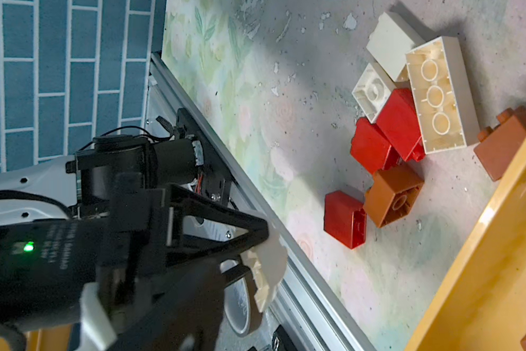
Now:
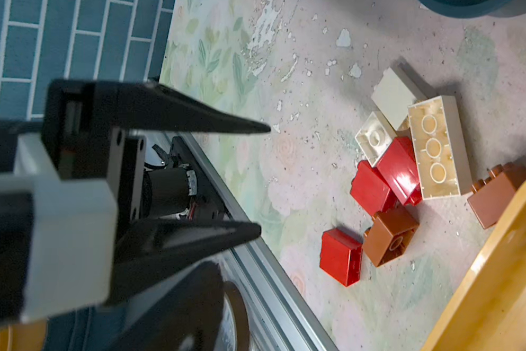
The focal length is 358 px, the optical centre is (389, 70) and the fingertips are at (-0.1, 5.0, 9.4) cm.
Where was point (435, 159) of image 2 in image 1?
[437, 109]
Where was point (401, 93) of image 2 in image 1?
[399, 40]
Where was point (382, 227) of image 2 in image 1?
[383, 186]
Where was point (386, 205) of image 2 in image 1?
[388, 163]
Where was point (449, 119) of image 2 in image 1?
[451, 63]
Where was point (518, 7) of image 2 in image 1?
out of view
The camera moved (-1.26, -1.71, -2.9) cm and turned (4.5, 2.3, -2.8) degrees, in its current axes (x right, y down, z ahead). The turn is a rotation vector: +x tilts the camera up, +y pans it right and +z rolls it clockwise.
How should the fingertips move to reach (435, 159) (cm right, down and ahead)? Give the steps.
In image 1: (437, 109)
Lens distortion: small, but non-square pixels can throw off triangulation
Depth ≈ 25.6 cm
Right of the camera ≈ 3.3 cm
Down from the camera ≈ 5.9 cm
From the fingertips = (right, down, depth) − fingertips = (3.3, 5.9, 25.6) − (-0.1, 5.0, 9.4) = (3.4, 0.9, 16.2) cm
If I closed now, would that point be between the fingertips? no
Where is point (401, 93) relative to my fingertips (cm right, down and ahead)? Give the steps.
In image 1: (399, 40)
Lens distortion: small, but non-square pixels can throw off triangulation
Depth ≈ 28.5 cm
Right of the camera = (x − centre x) × depth / focal length = (401 − 389) × 28.5 / 358 = 1.0 cm
Down from the camera = (y − centre y) × depth / focal length = (93 − 70) × 28.5 / 358 = 1.8 cm
From the fingertips = (right, down, depth) − fingertips = (1.0, 1.8, 28.5) − (-0.1, 5.0, 9.4) = (1.1, -3.2, 19.1) cm
If I closed now, would that point be between the fingertips? no
